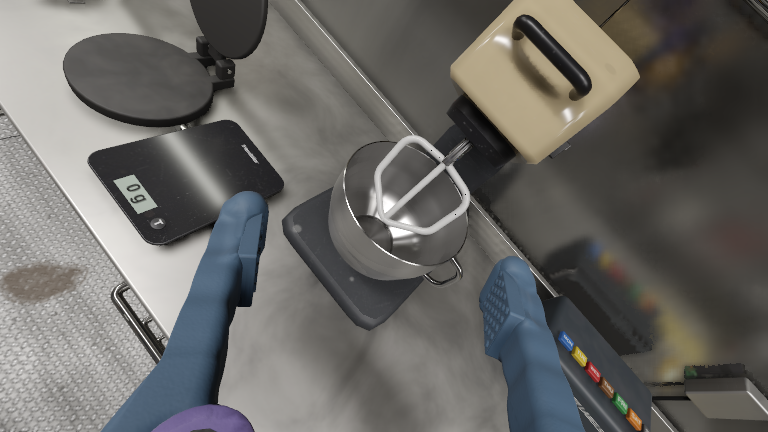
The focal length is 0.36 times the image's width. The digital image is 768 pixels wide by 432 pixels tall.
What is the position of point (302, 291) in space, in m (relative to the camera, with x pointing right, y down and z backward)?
(-0.130, 0.121, -0.473)

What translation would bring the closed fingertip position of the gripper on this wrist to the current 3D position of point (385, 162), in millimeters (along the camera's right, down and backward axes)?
(3, -82, -231)

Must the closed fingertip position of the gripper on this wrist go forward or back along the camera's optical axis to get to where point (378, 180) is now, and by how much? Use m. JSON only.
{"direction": "forward", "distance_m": 0.239}

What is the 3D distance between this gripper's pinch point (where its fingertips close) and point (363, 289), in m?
0.366

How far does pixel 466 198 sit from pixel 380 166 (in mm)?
111

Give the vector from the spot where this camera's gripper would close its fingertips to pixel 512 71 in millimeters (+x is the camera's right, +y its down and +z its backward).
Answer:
(109, -137, -113)

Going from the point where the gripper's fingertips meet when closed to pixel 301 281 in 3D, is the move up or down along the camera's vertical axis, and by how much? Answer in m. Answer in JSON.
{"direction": "down", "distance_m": 0.090}

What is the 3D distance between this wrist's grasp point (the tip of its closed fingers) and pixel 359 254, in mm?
247

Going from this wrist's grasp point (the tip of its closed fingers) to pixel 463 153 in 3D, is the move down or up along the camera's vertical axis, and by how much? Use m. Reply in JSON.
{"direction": "up", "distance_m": 0.087}

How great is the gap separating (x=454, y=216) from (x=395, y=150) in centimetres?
10.6

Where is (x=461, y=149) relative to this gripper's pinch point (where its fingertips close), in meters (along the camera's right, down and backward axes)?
(0.088, -0.090, -0.196)

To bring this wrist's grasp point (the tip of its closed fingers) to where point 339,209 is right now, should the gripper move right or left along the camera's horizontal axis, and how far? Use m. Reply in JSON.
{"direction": "left", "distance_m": 0.056}

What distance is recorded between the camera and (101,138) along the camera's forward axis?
443mm

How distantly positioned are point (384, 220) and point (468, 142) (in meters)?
0.138

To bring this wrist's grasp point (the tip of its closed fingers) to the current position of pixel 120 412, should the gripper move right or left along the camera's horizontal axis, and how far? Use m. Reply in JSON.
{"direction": "left", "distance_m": 0.043}

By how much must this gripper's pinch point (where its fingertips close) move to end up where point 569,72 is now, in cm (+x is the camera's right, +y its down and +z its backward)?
(13.2, -11.7, -7.4)

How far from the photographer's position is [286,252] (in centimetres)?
49.1

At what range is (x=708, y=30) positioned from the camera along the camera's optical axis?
36.8 cm

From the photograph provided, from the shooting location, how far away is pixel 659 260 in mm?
511

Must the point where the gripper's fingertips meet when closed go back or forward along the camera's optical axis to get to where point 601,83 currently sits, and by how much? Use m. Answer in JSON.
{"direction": "forward", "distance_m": 0.095}
